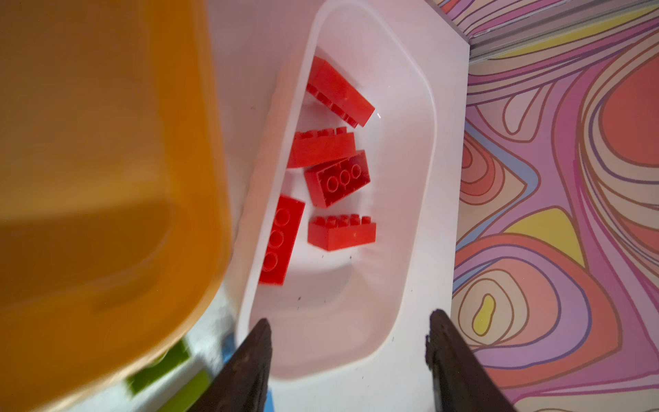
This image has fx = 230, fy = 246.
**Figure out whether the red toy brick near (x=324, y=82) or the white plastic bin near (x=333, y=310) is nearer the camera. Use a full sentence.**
Looking at the white plastic bin near (x=333, y=310) and the red toy brick near (x=324, y=82), the camera sits closer to the red toy brick.

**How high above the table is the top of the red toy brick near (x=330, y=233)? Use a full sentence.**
Measured up from the table, the highest point of the red toy brick near (x=330, y=233) is at 33 mm.

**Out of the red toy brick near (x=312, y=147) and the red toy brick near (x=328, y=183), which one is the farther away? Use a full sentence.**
Between the red toy brick near (x=312, y=147) and the red toy brick near (x=328, y=183), the more distant from the lens is the red toy brick near (x=328, y=183).

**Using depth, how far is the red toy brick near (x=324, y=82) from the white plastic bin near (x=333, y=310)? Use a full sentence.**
The distance from the red toy brick near (x=324, y=82) to the white plastic bin near (x=333, y=310) is 205 mm.

